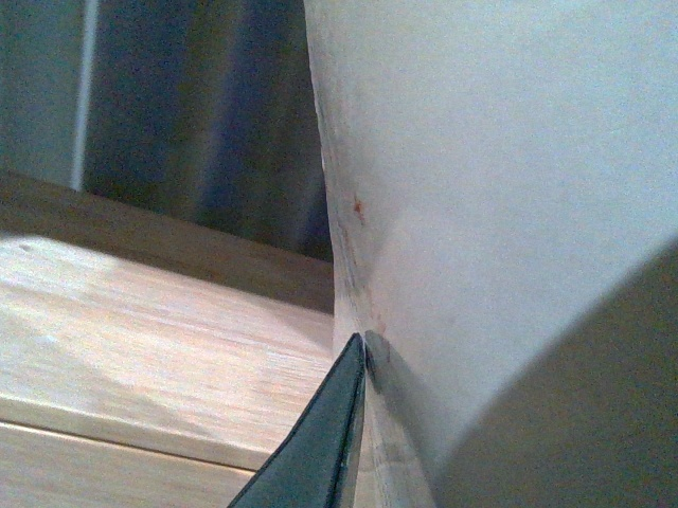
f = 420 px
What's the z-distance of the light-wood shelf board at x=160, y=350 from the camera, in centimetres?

30.5 centimetres.

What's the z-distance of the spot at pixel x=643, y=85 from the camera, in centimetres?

6.5 centimetres.

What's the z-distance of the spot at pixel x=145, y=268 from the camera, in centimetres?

41.5 centimetres.

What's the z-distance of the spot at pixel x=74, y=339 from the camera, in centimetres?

29.5 centimetres.

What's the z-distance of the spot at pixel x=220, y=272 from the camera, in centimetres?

44.4 centimetres.

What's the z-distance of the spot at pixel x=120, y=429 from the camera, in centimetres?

23.7 centimetres.

